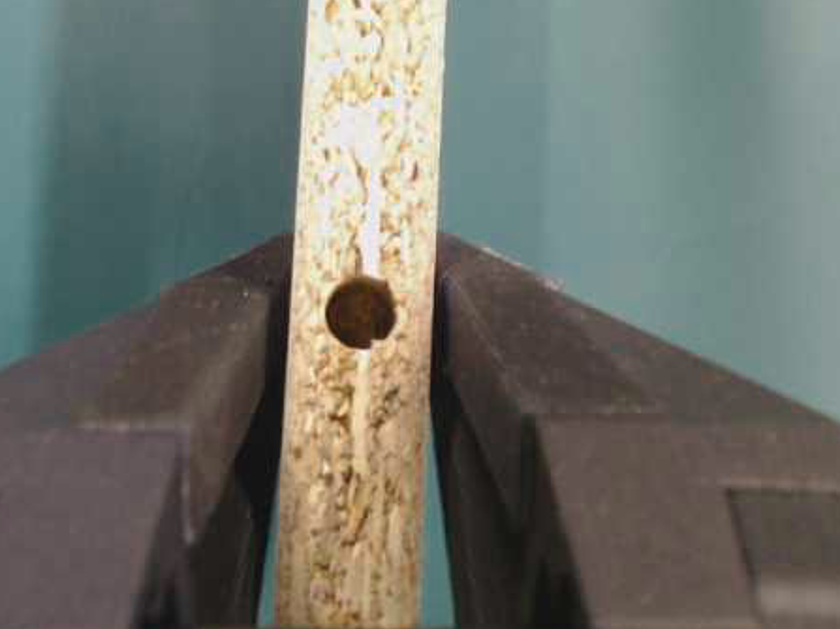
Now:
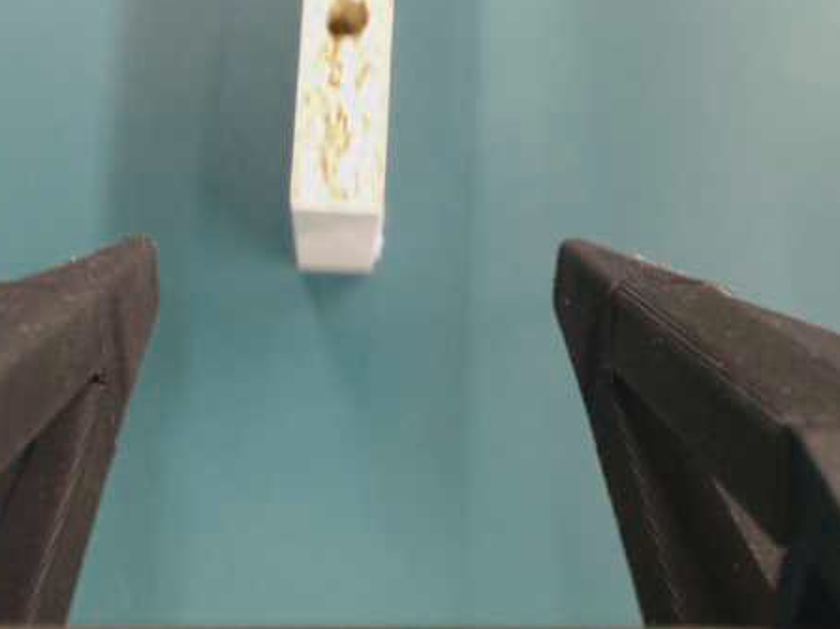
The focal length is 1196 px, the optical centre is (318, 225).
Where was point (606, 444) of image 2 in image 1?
on the gripper
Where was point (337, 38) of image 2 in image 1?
[344, 347]
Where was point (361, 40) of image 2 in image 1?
[382, 351]
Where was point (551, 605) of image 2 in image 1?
out of view
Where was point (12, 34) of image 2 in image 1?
out of view
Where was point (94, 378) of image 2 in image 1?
on the gripper
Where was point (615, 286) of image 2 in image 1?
on the gripper
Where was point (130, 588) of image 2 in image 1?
out of view
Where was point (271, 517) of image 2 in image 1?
out of view
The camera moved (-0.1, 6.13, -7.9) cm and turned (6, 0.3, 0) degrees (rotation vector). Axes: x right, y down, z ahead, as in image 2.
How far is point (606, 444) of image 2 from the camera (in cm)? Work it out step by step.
Same point in image 1: it moves with the camera, so can't triangulate
Depth by eye ~ 14.4 cm
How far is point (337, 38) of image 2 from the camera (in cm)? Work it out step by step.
Same point in image 1: (344, 347)
Lens distortion: small
Corrected for the turn = (344, 347) rotated by (-6, -0.3, 0) degrees = (338, 475)
Shift in y = 475 - 38 = 437 px
Pixels from centre = 475 - 225 = 250 px
Depth = (focal length * move down - pixels from centre * move ahead) / shift = (1196 * 6.13 - 250 * (-7.9)) / 437 = (7331.48 - (-1975)) / 437 = 9306.48 / 437 = 21.3 cm
